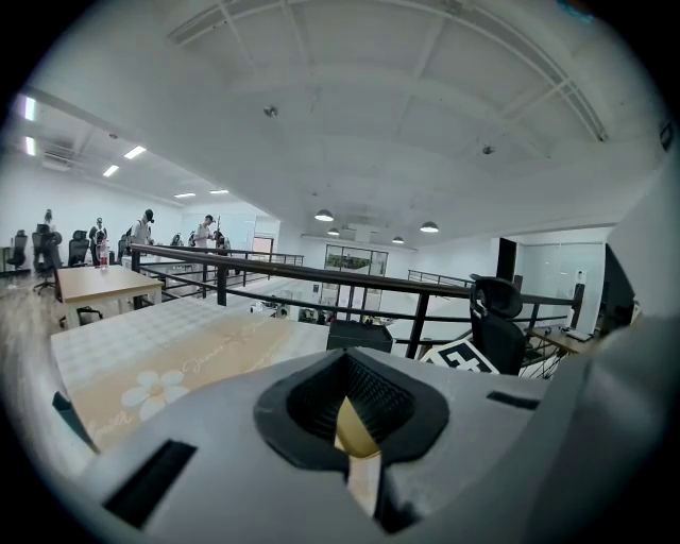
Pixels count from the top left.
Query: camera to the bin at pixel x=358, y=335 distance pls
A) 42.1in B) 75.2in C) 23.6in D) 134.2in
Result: C
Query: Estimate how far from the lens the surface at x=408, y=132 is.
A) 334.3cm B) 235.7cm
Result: B
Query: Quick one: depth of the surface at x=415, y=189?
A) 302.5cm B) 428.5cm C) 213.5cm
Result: B
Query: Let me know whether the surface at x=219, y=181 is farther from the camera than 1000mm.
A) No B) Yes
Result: B
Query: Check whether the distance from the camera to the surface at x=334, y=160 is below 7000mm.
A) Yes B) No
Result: A
